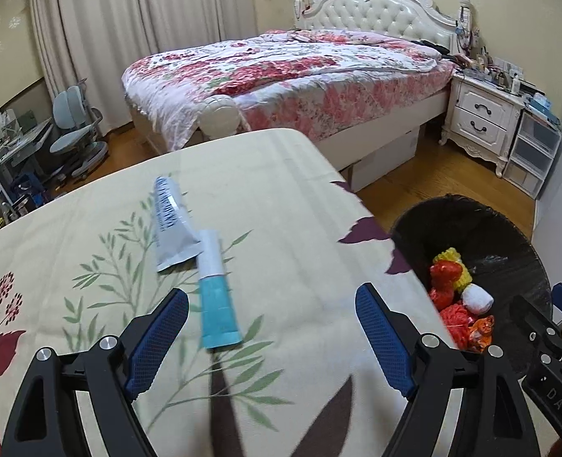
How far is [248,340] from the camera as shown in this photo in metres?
0.15

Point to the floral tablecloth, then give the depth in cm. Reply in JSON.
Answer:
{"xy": [60, 276], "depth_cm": 18.3}

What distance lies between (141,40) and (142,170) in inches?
105.03

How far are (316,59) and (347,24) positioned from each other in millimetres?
1779

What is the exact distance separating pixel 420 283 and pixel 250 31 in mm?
3405

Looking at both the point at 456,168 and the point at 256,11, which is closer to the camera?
the point at 456,168

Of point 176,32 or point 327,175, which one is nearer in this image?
point 327,175

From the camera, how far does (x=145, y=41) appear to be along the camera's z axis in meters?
1.82

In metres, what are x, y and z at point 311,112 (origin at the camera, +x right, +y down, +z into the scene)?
(0.090, -0.333, 0.681)

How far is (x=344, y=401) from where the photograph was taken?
0.12 metres

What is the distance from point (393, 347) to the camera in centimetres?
7.6

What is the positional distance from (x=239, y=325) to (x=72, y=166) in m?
2.56

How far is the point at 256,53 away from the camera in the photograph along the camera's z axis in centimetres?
98.4

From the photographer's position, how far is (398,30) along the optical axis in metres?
1.48

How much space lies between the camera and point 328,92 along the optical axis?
67.6cm

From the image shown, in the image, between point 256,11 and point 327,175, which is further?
point 256,11

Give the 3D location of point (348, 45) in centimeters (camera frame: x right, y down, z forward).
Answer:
(44.3, -114.8, 126.2)

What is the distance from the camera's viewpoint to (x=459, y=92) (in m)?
1.19
